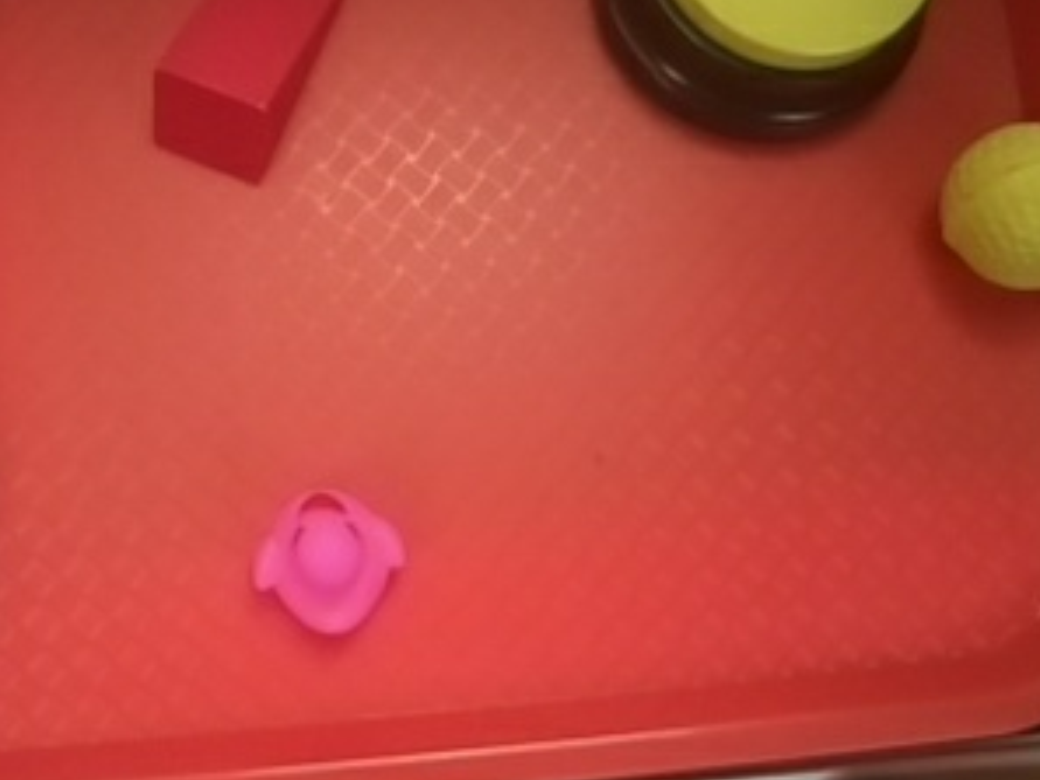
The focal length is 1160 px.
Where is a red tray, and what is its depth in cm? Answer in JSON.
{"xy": [765, 494], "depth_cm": 28.8}
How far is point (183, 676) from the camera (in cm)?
28.2
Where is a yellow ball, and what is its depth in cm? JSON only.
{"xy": [1034, 208], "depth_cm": 25.5}
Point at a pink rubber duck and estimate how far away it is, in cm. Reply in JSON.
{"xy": [327, 561], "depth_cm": 26.6}
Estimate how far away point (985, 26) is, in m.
0.295
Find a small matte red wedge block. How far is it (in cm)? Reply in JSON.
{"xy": [246, 47], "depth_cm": 27.0}
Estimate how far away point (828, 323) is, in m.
0.290
